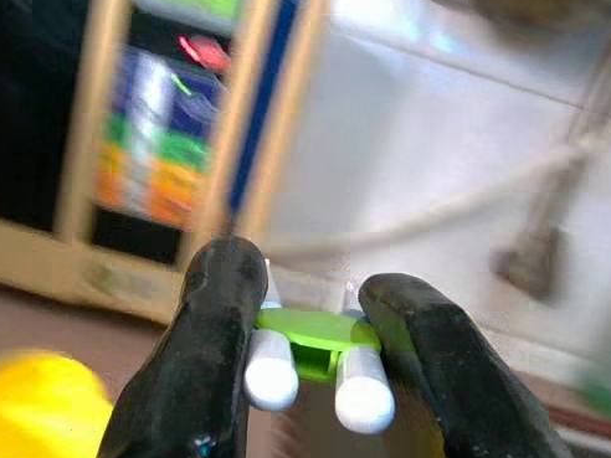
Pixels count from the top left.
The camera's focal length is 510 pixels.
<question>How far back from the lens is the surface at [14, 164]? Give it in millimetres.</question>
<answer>316</answer>
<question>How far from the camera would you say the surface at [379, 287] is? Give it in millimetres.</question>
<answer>98</answer>
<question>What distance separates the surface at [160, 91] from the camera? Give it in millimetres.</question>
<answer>312</answer>
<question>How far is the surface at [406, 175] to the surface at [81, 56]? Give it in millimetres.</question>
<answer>317</answer>
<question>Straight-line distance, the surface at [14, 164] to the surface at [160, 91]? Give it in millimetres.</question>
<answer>109</answer>
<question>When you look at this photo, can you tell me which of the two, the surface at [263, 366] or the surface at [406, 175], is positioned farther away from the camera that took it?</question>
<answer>surface at [406, 175]</answer>
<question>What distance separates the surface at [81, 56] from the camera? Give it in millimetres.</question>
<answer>304</answer>
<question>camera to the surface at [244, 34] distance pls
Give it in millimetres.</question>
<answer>308</answer>
